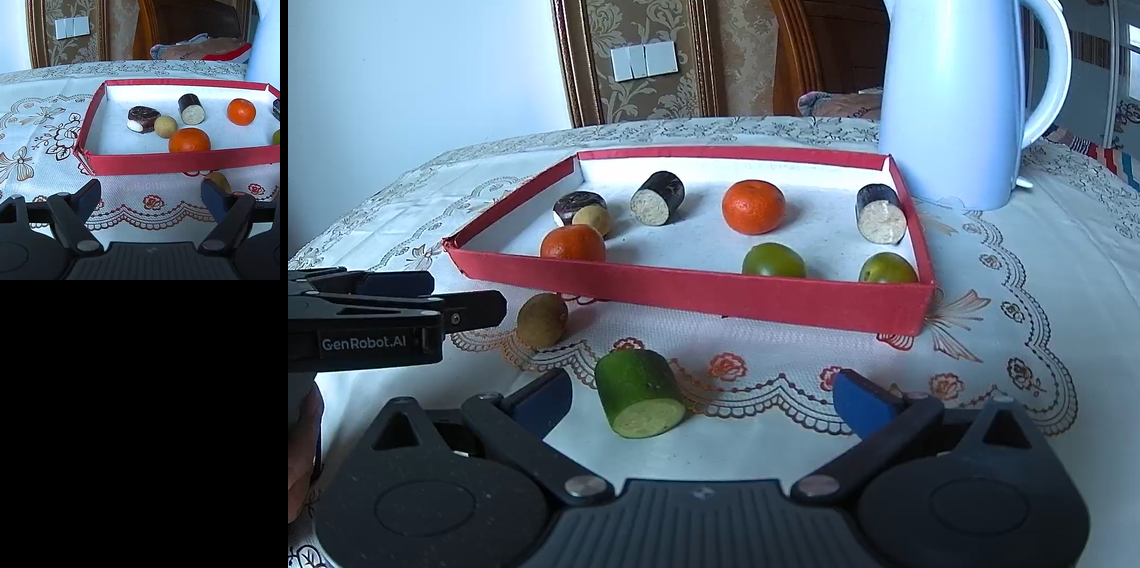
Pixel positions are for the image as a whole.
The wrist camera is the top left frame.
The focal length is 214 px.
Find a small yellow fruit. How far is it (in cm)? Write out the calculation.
Location: (165, 126)
Edge pixels: (157, 134), (173, 118)
Size in pixels = √((173 − 157)² + (134 − 118)²) = 23 px
Actual size ≈ 2.7 cm
Depth = focal length × actual size ÷ size in pixels = 214 × 2.7 ÷ 23 = 25.1 cm
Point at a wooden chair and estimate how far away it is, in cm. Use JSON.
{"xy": [182, 24], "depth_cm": 134.8}
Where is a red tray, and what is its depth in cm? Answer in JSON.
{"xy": [199, 161], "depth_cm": 20.5}
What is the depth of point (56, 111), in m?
0.326
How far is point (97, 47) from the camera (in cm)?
98.7
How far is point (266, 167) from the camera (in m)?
0.222
